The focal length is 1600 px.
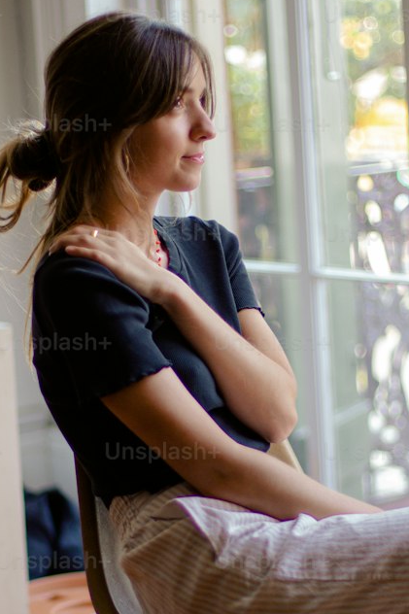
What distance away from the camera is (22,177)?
2.05m

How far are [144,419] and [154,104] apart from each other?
1.37ft

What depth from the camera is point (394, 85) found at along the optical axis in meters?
3.23

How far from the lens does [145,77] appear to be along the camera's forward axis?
1998 mm

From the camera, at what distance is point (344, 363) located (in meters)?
3.39

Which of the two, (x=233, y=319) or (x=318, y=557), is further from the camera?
(x=233, y=319)

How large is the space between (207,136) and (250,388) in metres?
0.33

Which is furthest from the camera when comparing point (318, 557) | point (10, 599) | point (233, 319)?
point (10, 599)

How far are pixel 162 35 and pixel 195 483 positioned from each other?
0.57 meters

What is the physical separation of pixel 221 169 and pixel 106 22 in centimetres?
161

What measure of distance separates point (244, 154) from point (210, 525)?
1847 mm

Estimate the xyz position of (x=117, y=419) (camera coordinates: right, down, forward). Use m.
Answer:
(-0.10, 0.13, 1.88)

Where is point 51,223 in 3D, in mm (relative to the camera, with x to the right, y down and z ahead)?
(-195, -106, 2043)

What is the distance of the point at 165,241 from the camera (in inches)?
84.6

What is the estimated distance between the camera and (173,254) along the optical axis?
2.14 meters

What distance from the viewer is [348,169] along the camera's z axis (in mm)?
3324

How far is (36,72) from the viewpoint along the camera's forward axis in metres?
3.77

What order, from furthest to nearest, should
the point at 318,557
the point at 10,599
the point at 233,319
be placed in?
the point at 10,599 → the point at 233,319 → the point at 318,557

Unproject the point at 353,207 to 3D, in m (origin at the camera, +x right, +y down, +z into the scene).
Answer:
(0.31, -0.21, 3.32)

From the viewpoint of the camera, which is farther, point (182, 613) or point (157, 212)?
point (157, 212)

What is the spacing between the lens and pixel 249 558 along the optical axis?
70.1 inches

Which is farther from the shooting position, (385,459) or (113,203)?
(385,459)

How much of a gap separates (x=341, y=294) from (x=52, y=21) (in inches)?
38.4
